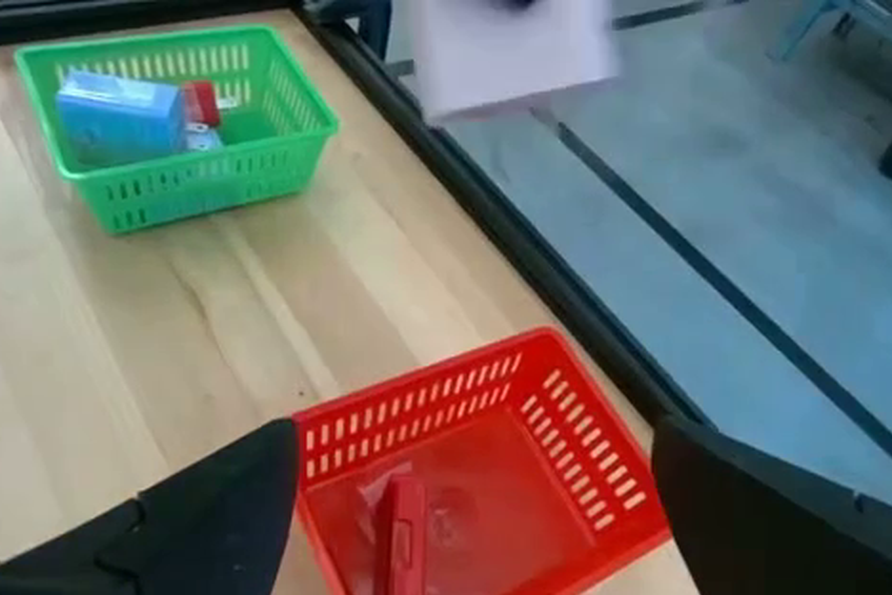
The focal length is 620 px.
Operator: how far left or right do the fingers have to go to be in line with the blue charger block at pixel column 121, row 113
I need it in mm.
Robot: 167 millimeters to the left
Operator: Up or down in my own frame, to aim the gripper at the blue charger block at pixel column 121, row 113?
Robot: up
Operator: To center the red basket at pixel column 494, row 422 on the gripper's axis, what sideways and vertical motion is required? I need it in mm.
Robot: 26 millimeters to the right, 105 millimeters down
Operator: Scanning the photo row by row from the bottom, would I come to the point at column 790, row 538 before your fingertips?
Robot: yes
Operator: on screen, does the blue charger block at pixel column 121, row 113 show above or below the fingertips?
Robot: above
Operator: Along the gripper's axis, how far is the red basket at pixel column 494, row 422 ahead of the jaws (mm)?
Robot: 204 millimeters
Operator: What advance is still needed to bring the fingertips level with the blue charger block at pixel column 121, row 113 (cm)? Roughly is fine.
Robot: 24 centimeters
